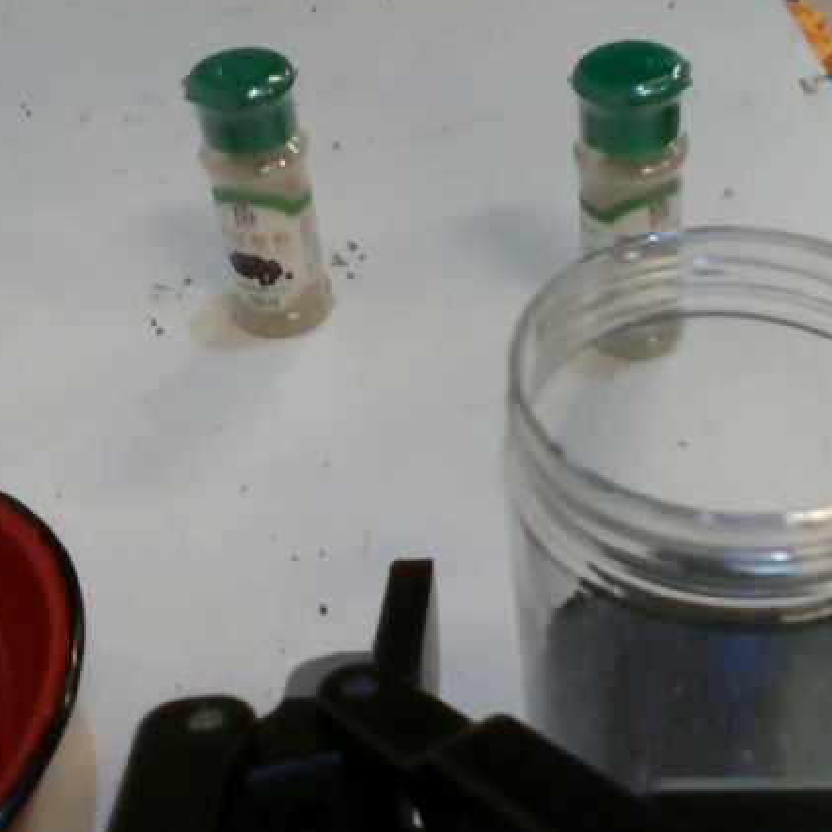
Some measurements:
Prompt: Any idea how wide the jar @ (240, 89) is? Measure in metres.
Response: Something like 0.033 metres.

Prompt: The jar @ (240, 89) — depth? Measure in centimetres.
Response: Approximately 39.7 centimetres.

